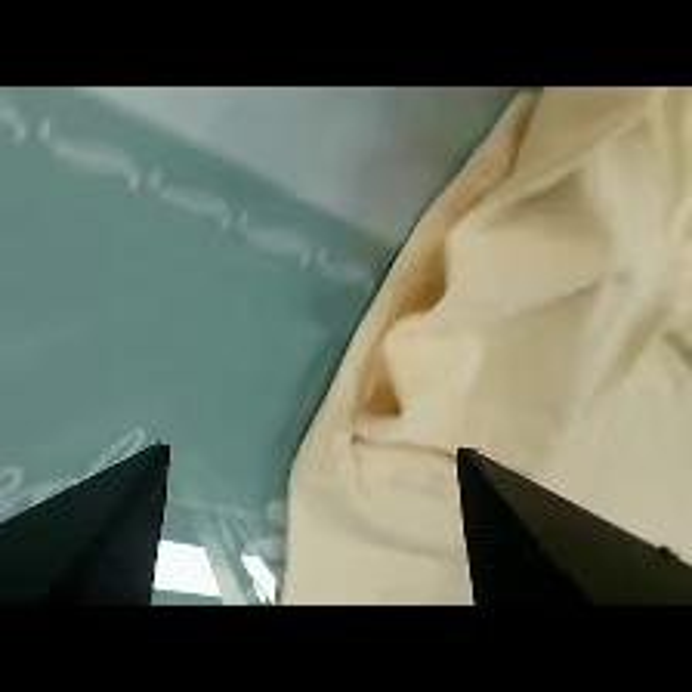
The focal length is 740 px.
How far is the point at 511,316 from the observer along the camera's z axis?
1.161 feet

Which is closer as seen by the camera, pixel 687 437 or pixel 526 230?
pixel 526 230

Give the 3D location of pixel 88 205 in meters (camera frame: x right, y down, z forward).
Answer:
(-0.072, -0.047, 0.229)

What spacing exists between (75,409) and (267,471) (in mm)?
88

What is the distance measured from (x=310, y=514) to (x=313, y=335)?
0.087 metres

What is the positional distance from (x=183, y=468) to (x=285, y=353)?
0.059 meters

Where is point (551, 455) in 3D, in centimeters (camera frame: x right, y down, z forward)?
(12.9, 5.5, 41.7)

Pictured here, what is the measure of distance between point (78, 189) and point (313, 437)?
5.58 inches

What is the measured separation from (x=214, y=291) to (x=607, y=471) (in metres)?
0.302

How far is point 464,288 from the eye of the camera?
331 mm

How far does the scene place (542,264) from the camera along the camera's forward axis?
0.351 metres

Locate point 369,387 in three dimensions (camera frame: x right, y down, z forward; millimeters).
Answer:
(20, 13, 321)

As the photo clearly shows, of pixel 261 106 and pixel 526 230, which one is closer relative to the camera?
pixel 261 106

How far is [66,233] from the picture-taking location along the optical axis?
9.01 inches

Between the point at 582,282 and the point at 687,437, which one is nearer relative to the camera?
the point at 582,282

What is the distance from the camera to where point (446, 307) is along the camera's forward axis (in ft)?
1.080

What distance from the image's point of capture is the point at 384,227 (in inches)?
11.56

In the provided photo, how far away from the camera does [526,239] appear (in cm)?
33.9

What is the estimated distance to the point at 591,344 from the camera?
0.396 metres

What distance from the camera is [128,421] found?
0.266m

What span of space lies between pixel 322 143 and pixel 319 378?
0.095 metres

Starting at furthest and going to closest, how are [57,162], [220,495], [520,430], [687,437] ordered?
[687,437] → [520,430] → [220,495] → [57,162]

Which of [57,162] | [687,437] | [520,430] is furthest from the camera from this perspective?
[687,437]
